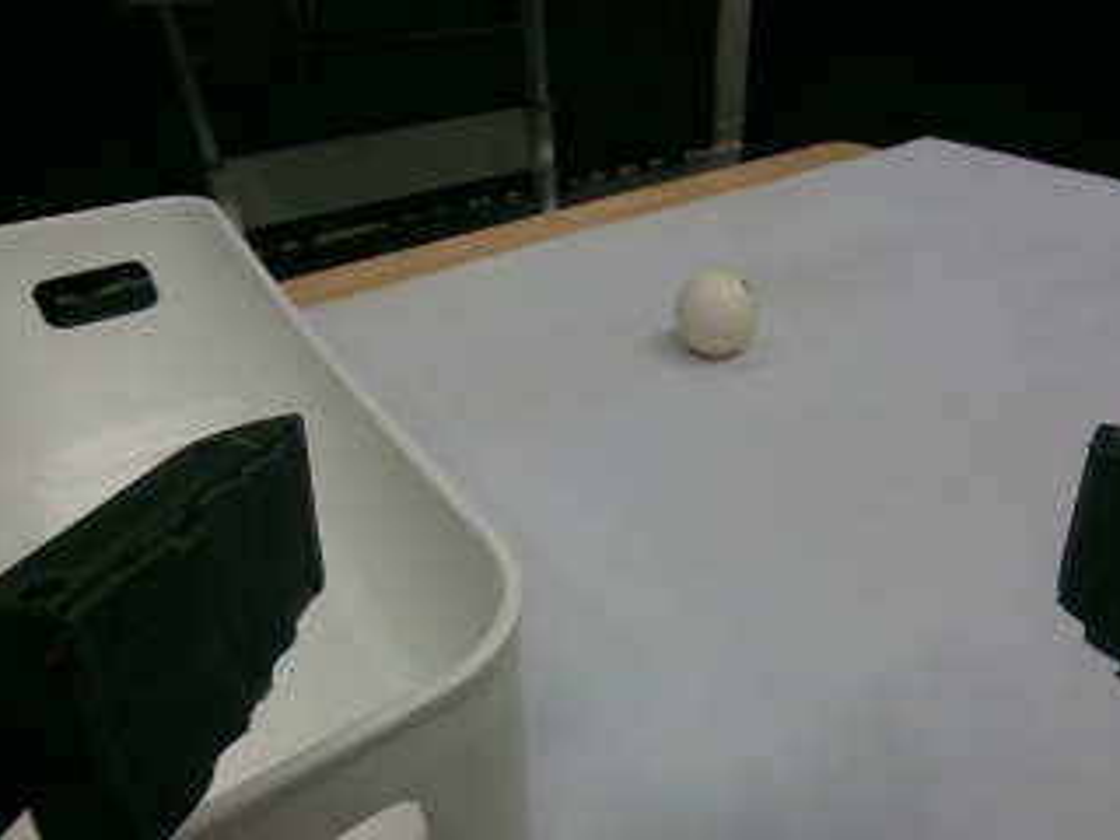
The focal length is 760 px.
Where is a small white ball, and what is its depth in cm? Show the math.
Location: (719, 313)
Edge pixels: (717, 271), (717, 358)
Span in the image = 358 - 271 = 87 px
Actual span: about 4.2 cm
Depth = focal length * actual span / span in the image = 760 * 4.2 / 87 = 36.7 cm
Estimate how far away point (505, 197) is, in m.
2.363
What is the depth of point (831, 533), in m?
0.272
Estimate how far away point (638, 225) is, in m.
0.529
